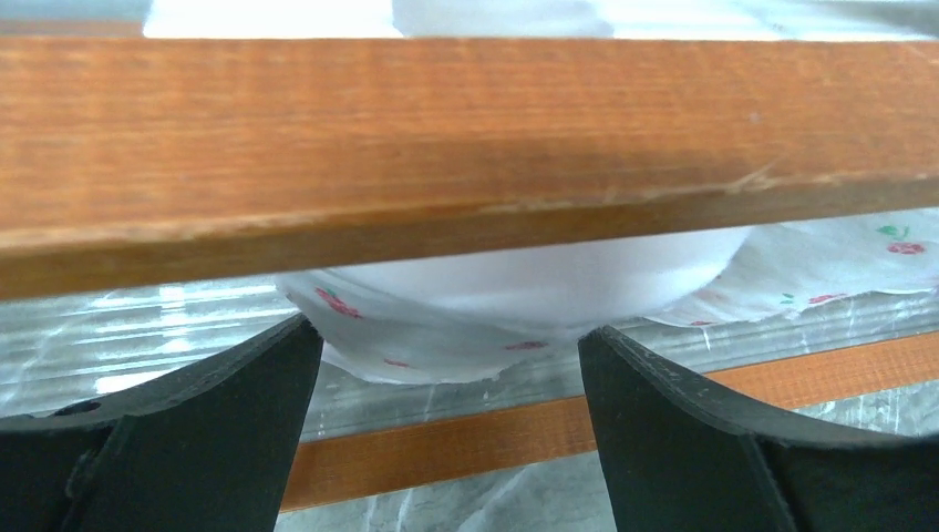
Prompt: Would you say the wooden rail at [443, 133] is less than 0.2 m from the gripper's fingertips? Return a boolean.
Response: true

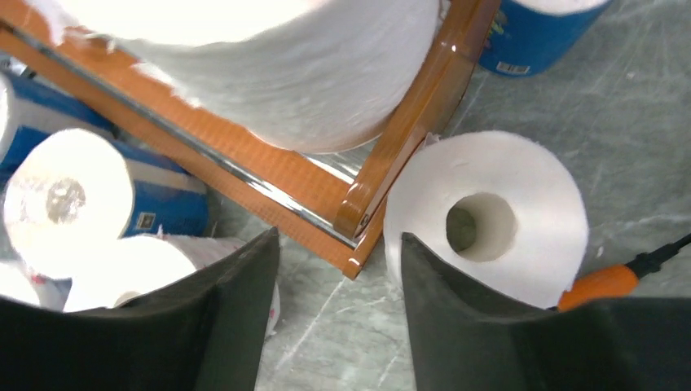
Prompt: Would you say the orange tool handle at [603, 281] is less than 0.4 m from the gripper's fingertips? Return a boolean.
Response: true

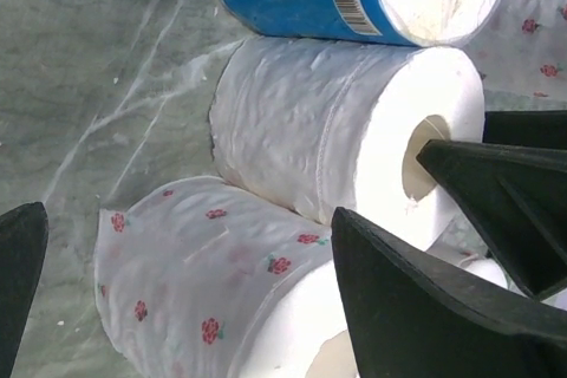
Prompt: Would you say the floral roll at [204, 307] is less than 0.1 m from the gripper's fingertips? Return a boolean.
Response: true

